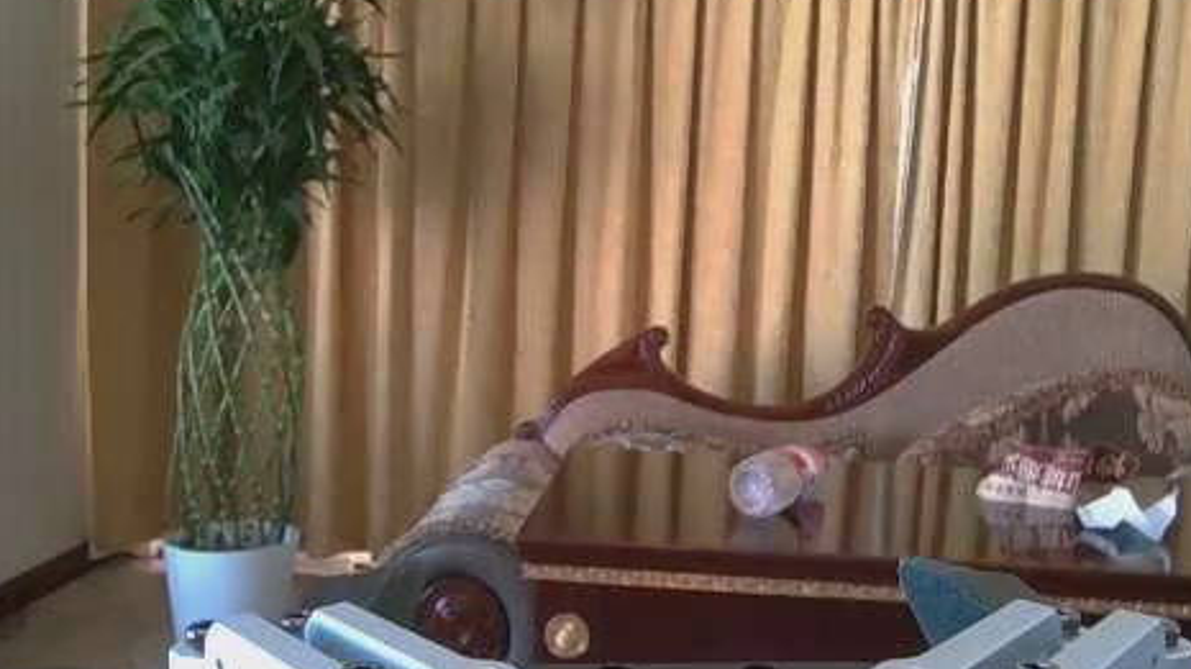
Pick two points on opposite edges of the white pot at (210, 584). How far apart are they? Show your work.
Actual span ≈ 28.2 cm
Endpoints: (167, 588), (290, 578)
Span in the image = √((290 − 167)² + (588 − 578)²) = 123 px
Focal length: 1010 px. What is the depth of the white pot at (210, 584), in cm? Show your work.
Depth = focal length × actual span / span in the image = 1010 × 28.2 / 123 = 231.6 cm
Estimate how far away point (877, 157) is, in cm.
301.3
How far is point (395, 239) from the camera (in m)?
3.108
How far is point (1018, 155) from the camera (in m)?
3.040
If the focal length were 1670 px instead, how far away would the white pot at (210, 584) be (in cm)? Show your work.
Depth = focal length × actual span / span in the image = 1670 × 28.2 / 123 = 382.9 cm
